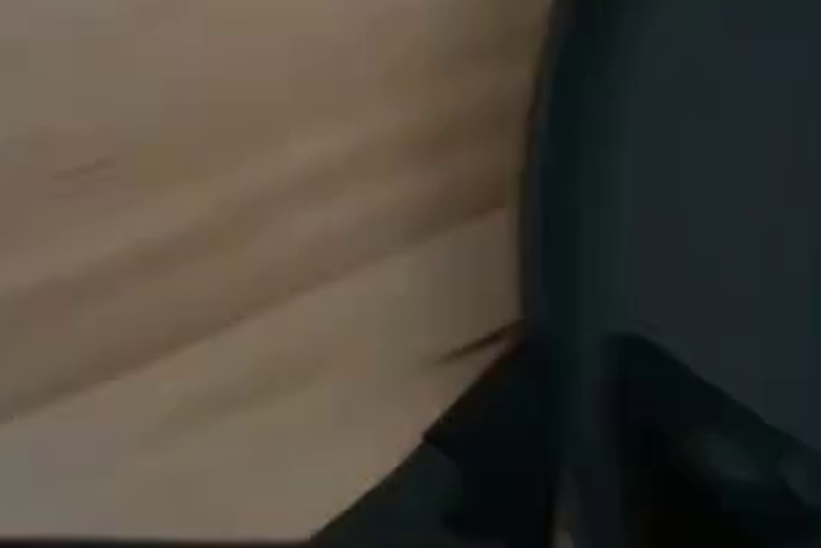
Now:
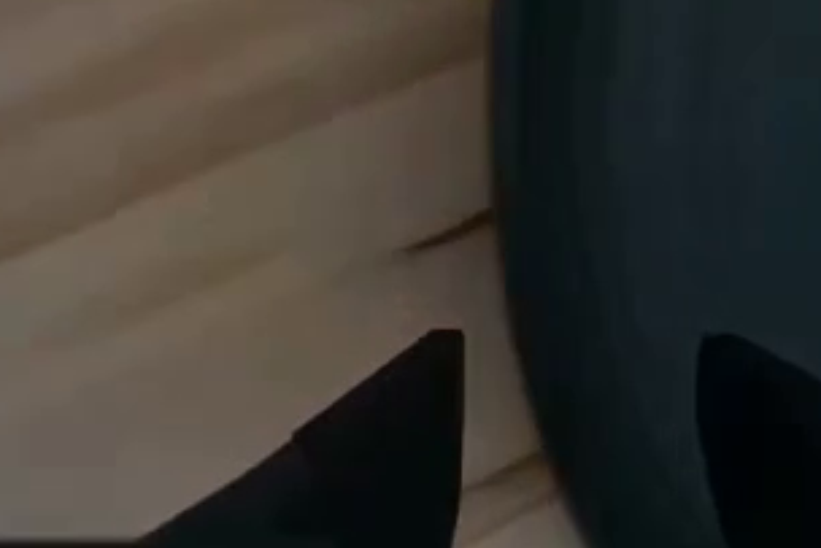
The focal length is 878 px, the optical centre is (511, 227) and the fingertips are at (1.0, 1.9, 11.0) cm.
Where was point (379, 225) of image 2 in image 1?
[420, 338]
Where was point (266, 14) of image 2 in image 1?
[337, 180]
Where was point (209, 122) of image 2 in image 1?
[294, 261]
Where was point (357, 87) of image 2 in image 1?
[405, 234]
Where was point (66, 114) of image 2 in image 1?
[192, 255]
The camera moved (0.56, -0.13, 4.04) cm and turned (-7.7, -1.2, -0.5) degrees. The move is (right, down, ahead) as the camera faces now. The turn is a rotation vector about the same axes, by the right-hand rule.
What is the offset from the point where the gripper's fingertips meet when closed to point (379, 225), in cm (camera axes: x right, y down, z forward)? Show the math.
Same point in image 1: (420, 338)
Lens distortion: small
Without the rotation = (420, 338) rotated by (7.7, 1.2, 0.5) degrees = (439, 219)
Disparity in x = 439 - 379 = 60 px
Pixels from centre = 439 - 511 = -72 px
Depth = (focal length * move right - pixels from centre * move ahead) / disparity = (878 * 0.56 - (-72) * 4.04) / 60 = (491.68 - (-290.88)) / 60 = 782.56 / 60 = 13.0 cm
Right of the camera = (x - centre x) * depth / focal length = (379 - 511) * 13.0 / 878 = -2.0 cm
Down from the camera = (y - centre y) * depth / focal length = (225 - 227) * 13.0 / 878 = 0.0 cm
From the fingertips = (right, down, depth) - fingertips = (-2.0, 0.0, 13.0) - (1.0, 1.9, 11.0) = (-3.0, -1.9, 2.0) cm
Between the fingers? no
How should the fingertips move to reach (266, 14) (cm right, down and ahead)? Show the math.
Same point in image 1: (337, 180)
Lens distortion: small
Without the rotation = (337, 180) rotated by (7.7, 1.2, 0.5) degrees = (354, 59)
Disparity in x = 354 - 266 = 88 px
Pixels from centre = 354 - 511 = -157 px
Depth = (focal length * move right - pixels from centre * move ahead) / disparity = (878 * 0.56 - (-157) * 4.04) / 88 = (491.68 - (-634.28)) / 88 = 1125.96 / 88 = 12.8 cm
Right of the camera = (x - centre x) * depth / focal length = (266 - 511) * 12.8 / 878 = -3.6 cm
Down from the camera = (y - centre y) * depth / focal length = (14 - 227) * 12.8 / 878 = -3.1 cm
From the fingertips = (right, down, depth) - fingertips = (-3.6, -3.1, 12.8) - (1.0, 1.9, 11.0) = (-4.6, -5.0, 1.8) cm
Between the fingers? no
